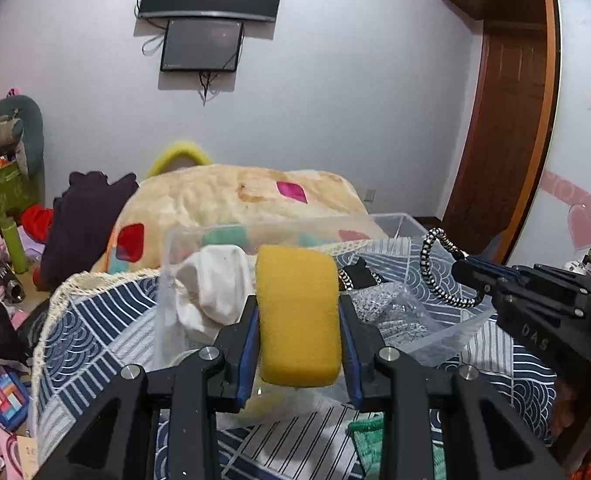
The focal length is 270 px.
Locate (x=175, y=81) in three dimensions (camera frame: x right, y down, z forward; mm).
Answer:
(-627, -819, 1108)

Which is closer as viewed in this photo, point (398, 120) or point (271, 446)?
point (271, 446)

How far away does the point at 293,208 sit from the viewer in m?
0.665

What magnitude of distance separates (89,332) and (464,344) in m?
0.352

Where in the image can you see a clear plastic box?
[213,238]

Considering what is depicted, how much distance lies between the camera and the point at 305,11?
3.595ft

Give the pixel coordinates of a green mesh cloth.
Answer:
(370,442)

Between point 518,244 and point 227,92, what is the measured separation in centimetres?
173.0

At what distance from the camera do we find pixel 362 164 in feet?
5.760

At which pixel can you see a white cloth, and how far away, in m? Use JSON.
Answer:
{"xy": [213, 290], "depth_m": 0.160}

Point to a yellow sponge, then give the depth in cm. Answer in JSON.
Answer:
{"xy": [297, 316], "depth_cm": 10.5}

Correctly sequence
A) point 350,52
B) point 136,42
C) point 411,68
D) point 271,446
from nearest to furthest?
1. point 271,446
2. point 136,42
3. point 350,52
4. point 411,68

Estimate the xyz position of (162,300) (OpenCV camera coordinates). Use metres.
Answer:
(-0.084, 0.038, 0.152)

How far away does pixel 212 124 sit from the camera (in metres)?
1.309

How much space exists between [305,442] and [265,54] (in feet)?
5.085

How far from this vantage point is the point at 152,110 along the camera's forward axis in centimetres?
114.6

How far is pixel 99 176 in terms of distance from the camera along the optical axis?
2.177ft

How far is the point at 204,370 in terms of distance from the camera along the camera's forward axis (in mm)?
69

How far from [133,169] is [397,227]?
1.461 meters

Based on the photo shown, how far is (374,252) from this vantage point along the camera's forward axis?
1.045ft
